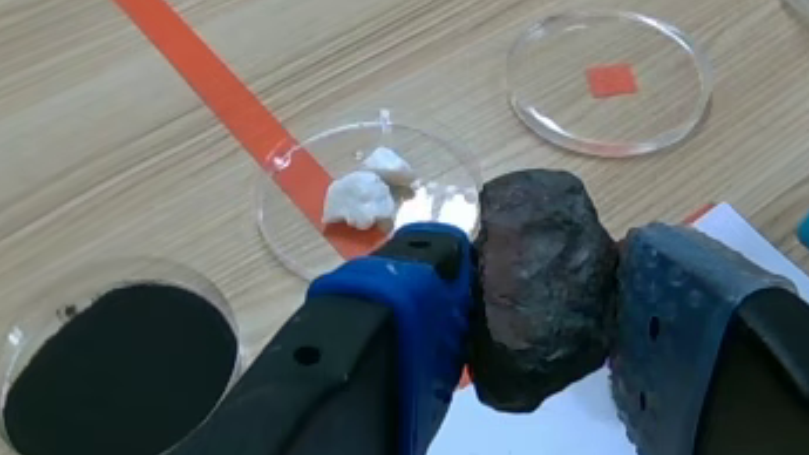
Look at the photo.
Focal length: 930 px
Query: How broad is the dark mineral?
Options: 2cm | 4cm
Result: 2cm
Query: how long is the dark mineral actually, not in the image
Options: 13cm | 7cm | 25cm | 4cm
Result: 4cm
